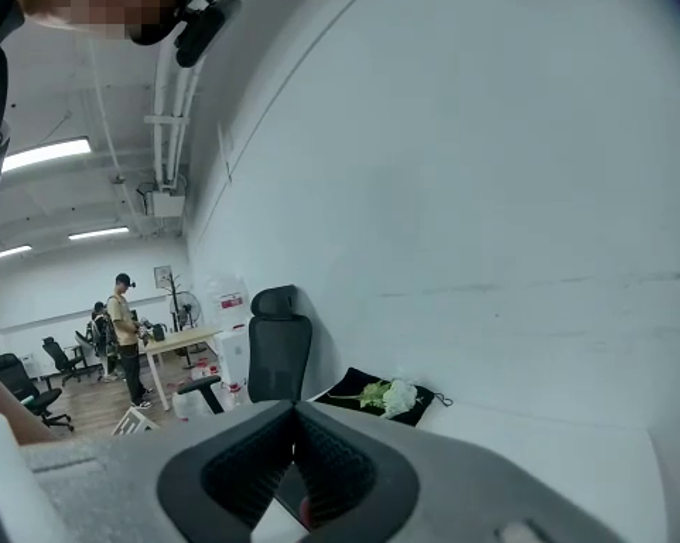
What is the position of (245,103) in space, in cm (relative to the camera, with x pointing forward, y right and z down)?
(120.9, -59.4, -119.1)

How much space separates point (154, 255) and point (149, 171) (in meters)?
2.140

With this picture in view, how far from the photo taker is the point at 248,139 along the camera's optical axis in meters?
1.227

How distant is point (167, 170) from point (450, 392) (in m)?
3.267

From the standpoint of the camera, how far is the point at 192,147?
2.382 metres

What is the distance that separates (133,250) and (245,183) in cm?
429.0

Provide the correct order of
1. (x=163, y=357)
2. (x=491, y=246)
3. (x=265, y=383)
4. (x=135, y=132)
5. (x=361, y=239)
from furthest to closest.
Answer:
(x=163, y=357) > (x=135, y=132) > (x=265, y=383) > (x=361, y=239) > (x=491, y=246)

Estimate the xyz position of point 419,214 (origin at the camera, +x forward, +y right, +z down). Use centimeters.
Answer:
(57.3, 21.4, -15.4)

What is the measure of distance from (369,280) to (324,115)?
25.81 inches

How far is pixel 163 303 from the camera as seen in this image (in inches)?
135.23

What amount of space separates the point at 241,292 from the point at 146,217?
3.361 metres

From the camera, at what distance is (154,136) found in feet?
4.632

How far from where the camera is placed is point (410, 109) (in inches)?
20.90

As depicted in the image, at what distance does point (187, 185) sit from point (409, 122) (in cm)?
368.2

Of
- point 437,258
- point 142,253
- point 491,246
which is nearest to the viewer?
point 491,246

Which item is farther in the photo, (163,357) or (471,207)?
(163,357)

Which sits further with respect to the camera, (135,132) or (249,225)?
(135,132)

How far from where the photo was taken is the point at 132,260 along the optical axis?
3.309 m

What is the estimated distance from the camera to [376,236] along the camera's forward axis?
0.680 meters

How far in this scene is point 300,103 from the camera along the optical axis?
2.745 feet

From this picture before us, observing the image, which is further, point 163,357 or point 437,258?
point 163,357

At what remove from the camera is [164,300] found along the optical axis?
3464 millimetres

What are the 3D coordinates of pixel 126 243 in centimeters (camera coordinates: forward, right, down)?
(328.0, -457.8, -76.2)
